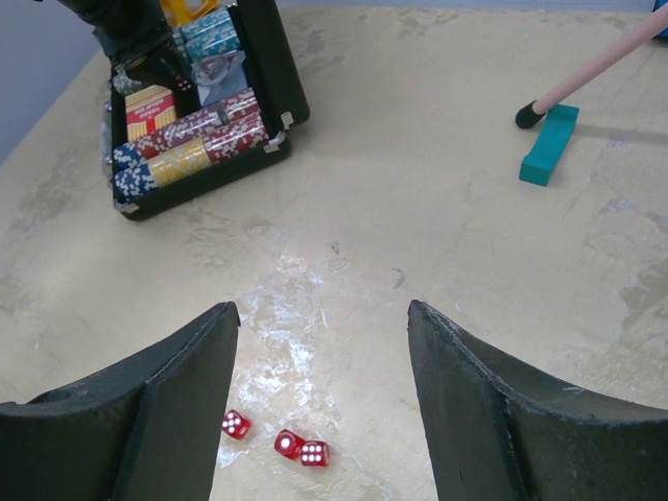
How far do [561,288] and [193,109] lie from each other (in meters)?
0.453

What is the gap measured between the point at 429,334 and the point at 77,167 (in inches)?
24.65

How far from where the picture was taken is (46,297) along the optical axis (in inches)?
19.74

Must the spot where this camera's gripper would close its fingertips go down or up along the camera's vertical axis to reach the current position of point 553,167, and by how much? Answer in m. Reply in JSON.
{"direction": "up", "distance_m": 0.101}

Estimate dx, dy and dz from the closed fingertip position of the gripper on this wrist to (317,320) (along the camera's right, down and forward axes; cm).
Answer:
(-0.9, 3.4, 25.4)

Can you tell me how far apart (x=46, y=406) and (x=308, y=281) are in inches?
14.31

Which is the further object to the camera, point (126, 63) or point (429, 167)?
point (126, 63)

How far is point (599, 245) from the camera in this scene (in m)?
0.370

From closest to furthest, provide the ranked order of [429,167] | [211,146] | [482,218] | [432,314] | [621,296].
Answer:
[432,314] < [621,296] < [482,218] < [429,167] < [211,146]

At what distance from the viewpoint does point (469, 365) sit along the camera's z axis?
9.1 cm

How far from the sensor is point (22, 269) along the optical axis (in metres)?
0.535

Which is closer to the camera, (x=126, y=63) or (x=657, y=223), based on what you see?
(x=657, y=223)

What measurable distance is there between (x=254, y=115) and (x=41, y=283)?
316mm

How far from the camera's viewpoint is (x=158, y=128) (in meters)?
0.545

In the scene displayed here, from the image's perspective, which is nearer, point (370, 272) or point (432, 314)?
point (432, 314)

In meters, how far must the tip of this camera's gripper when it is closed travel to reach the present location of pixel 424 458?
0.228

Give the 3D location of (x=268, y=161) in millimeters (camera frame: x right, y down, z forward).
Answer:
(-73, -99, 503)

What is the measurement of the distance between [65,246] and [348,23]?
45.8 centimetres

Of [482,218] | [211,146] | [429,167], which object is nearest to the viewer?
[482,218]

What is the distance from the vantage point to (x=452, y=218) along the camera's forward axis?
1.370 feet

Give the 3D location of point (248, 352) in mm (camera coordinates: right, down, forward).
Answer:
(-76, 91, 404)

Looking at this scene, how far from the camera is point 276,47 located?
0.392 metres

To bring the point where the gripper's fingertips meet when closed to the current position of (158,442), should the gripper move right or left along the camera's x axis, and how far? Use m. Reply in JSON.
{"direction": "left", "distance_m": 0.025}

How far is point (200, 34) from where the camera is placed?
0.604 metres

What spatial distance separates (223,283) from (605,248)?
1.116 ft

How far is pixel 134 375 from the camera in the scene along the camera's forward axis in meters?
0.084

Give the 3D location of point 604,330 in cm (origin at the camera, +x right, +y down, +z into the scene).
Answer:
(20.1, 5.9, 33.8)
